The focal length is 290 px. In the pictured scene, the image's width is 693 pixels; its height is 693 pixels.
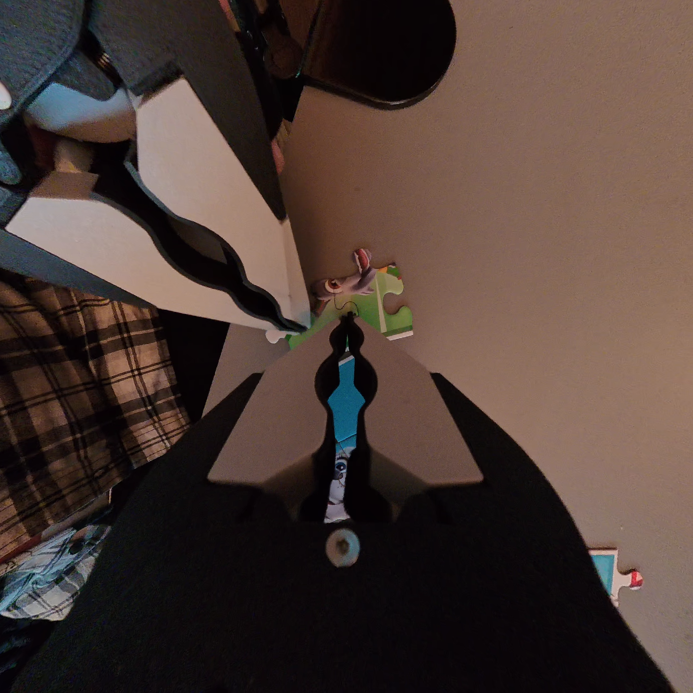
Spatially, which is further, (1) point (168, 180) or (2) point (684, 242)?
(2) point (684, 242)

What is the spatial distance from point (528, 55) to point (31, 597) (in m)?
0.565

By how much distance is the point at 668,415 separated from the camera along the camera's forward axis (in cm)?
15.4

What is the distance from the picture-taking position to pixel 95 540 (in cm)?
26.4

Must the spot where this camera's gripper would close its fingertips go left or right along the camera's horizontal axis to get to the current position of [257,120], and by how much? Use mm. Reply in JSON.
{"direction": "left", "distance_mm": 23}

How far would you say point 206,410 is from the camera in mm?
160

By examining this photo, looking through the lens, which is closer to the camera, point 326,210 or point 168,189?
point 168,189

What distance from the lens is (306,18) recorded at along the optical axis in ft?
0.796

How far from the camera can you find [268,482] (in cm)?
6.3

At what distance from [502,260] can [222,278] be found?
0.136 meters

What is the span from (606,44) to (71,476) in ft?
1.404

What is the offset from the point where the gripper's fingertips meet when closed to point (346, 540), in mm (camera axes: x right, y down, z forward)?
(0, 49, -101)

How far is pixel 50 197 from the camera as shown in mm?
73

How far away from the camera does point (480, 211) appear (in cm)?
15.0

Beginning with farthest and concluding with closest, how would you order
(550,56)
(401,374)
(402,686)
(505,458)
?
(550,56) > (401,374) > (505,458) > (402,686)

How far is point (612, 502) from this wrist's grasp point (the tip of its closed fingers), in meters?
0.176

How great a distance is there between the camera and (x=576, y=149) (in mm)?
146

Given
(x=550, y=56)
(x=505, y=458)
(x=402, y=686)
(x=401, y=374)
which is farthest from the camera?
(x=550, y=56)

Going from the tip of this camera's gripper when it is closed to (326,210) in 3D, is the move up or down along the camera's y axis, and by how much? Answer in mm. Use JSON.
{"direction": "up", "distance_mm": 56}

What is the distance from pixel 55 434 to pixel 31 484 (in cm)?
3.4

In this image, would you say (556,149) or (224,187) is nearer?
(224,187)

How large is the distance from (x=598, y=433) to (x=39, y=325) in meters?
0.393

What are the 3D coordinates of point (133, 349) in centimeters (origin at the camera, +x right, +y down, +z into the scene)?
(-19.8, 0.3, 27.0)

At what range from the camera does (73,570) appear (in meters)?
0.281

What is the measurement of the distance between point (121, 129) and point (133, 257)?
0.035m

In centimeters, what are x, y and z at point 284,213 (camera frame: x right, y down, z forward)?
(-2.0, -4.3, 9.4)

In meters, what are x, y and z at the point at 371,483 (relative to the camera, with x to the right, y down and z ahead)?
(0.007, 0.035, 0.075)
